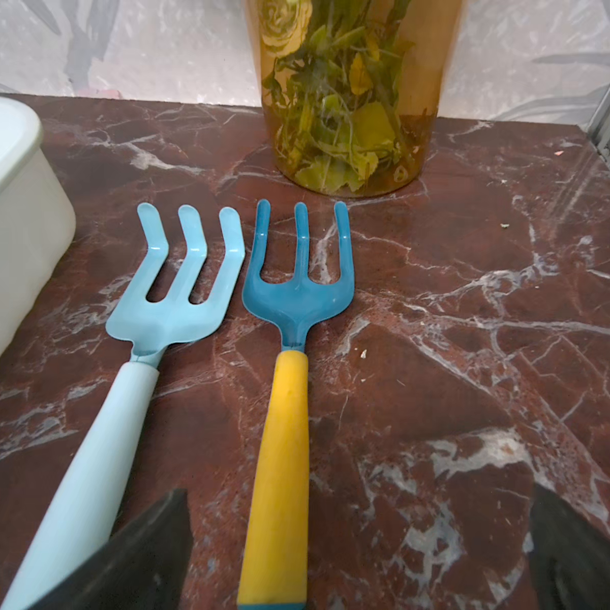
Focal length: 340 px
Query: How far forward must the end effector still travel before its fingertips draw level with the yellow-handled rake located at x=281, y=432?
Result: 0.054 m more.
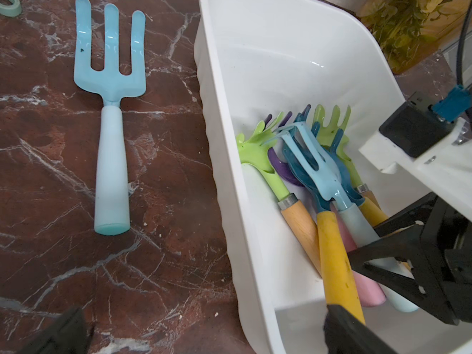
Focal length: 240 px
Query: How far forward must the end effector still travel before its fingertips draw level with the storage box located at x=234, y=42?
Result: 0.284 m more.
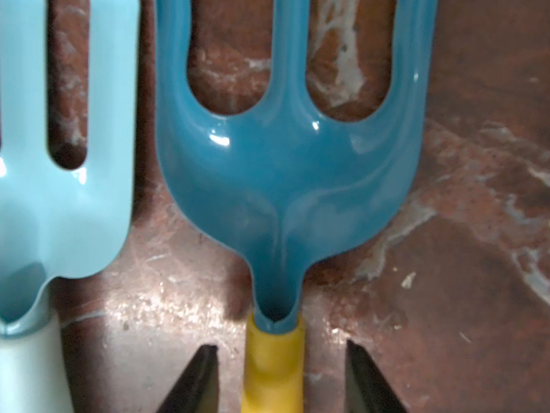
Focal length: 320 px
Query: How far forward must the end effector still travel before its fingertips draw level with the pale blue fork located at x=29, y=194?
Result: 0.021 m more.
